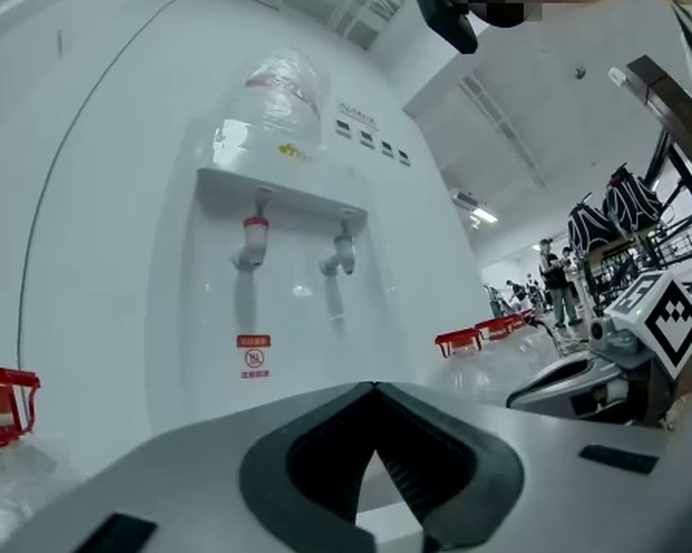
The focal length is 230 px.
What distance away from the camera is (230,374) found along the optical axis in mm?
210

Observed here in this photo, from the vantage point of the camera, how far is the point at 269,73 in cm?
42.8

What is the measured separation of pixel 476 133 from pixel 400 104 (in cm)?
264.5

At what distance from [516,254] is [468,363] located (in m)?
6.805

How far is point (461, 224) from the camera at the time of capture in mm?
1313

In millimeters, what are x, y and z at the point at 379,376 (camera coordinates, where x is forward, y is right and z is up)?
(300, 42, -136)

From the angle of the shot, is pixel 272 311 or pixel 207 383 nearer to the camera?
pixel 207 383

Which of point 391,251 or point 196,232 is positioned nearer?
point 196,232

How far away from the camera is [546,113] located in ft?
8.587

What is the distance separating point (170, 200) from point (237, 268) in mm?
99

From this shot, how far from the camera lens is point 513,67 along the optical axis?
6.605ft

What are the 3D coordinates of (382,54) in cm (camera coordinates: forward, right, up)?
(185.9, 30.1, 235.5)

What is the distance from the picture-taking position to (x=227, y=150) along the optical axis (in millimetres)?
257

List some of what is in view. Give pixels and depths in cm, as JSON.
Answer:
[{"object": "dispenser", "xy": [291, 288], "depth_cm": 28.4}]

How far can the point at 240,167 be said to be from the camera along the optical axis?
0.854ft

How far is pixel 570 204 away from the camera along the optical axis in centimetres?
404.7

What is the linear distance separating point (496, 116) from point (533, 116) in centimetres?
80.2

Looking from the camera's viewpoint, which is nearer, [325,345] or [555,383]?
[555,383]
